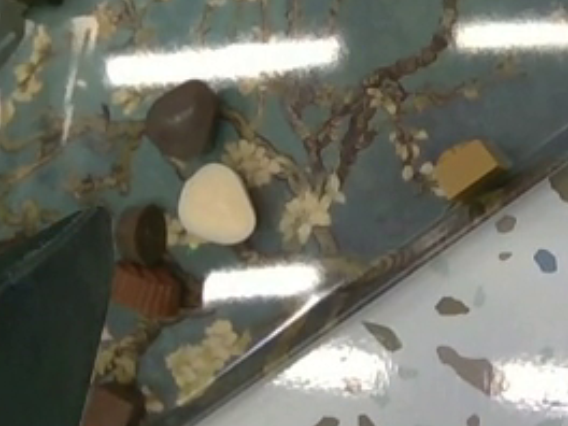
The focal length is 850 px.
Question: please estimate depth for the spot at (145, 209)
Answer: 0.375 metres

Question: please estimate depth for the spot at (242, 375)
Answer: 0.364 metres

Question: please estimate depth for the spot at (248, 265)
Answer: 0.368 metres

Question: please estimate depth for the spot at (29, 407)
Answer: 0.119 metres

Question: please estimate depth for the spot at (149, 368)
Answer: 0.391 metres

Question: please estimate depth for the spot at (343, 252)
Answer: 0.351 metres

